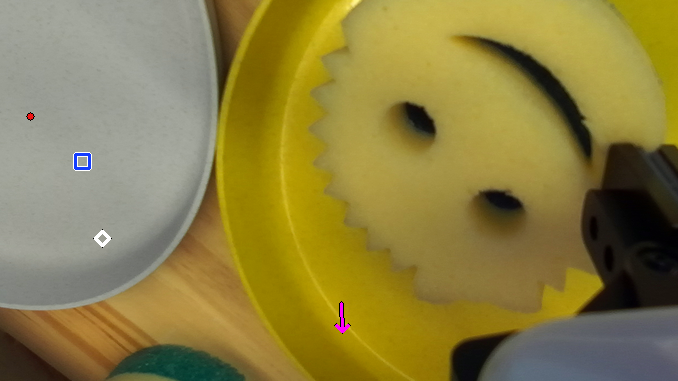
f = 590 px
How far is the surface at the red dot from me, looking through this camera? ~26.0 centimetres
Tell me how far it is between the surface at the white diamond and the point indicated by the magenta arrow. ~11.8 centimetres
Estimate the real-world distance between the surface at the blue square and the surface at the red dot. ~2.7 centimetres
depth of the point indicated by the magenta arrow ~25.6 centimetres
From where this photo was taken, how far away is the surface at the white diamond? ~28.0 centimetres
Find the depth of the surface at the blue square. ~26.3 centimetres
